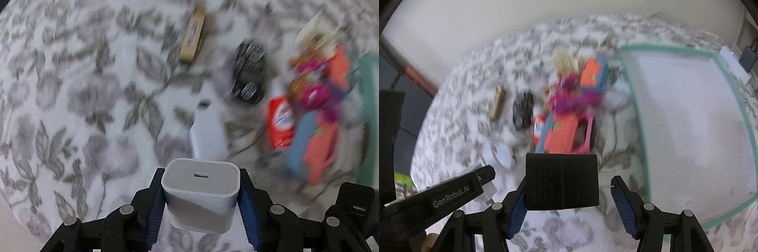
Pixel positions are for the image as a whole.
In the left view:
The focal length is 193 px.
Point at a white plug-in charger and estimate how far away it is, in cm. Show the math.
Location: (200, 201)
Edge pixels: (164, 191), (236, 200)
Size in pixels = √((236 - 164)² + (200 - 191)²) = 73 px
True size ≈ 3.9 cm
Depth = focal length × true size / size in pixels = 193 × 3.9 / 73 = 10.3 cm
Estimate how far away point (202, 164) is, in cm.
11.0
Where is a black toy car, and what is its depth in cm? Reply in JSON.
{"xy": [247, 72], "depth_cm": 17.9}
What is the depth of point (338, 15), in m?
0.239
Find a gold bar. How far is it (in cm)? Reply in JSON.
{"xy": [193, 40], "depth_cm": 19.2}
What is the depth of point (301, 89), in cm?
17.5
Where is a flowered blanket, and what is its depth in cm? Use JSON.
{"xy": [75, 97], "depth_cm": 19.1}
